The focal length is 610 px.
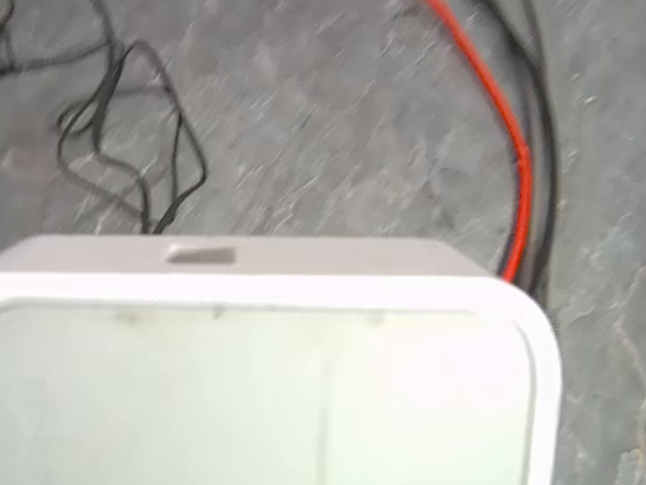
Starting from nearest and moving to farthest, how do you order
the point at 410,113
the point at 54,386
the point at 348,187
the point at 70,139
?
the point at 54,386, the point at 70,139, the point at 348,187, the point at 410,113

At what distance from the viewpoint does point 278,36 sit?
37.0cm

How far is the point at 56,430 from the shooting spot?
0.065m

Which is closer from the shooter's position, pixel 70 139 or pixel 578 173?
pixel 70 139

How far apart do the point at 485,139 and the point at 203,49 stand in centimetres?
18.3

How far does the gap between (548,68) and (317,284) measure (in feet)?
1.417

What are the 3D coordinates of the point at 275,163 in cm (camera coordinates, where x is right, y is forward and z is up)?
(-2.8, 33.6, 4.0)

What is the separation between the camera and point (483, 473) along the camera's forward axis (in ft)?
0.242

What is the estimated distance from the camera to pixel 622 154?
1.495 ft

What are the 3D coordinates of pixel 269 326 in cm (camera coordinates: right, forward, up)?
(-0.6, 6.7, -0.9)

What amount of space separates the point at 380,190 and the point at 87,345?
30.1cm

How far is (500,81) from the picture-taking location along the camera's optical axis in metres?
0.433

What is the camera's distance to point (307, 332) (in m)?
0.068

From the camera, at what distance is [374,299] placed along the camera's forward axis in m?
0.069

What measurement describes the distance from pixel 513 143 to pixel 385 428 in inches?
14.56

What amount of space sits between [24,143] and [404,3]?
26.4 cm

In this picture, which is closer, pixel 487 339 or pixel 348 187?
pixel 487 339

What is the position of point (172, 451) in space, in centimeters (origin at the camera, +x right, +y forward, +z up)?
(-1.7, 6.8, -2.2)

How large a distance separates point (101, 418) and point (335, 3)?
1.217ft

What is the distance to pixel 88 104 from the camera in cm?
30.1

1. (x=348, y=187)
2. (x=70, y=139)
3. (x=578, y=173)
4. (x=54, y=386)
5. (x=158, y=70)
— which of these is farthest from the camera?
(x=578, y=173)

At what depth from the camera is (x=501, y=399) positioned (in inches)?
2.85
